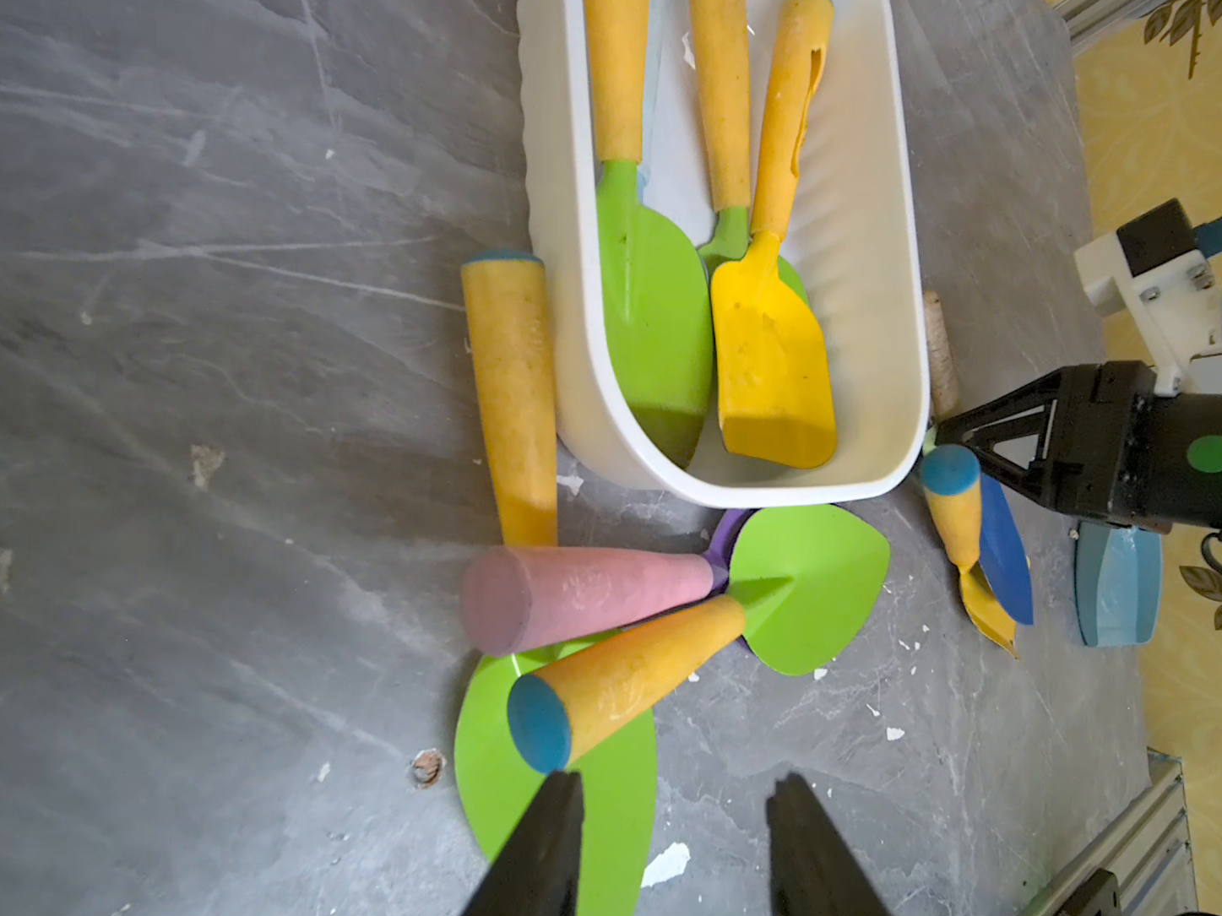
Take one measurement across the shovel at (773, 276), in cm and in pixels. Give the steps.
Actual size ~ 17.0 cm
Edges: (772, 65), (774, 461)
Size in the image = sqrt((774 - 772)**2 + (461 - 65)**2) = 396 px
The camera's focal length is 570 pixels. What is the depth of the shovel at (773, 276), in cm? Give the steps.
Distance = focal length * actual size / size in the image = 570 * 17.0 / 396 = 24.5 cm
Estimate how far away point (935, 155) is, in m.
0.398
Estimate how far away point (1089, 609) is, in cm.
45.6
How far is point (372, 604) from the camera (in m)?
0.172
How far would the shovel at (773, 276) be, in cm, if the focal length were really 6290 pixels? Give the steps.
Distance = focal length * actual size / size in the image = 6290 * 17.0 / 396 = 270.0 cm
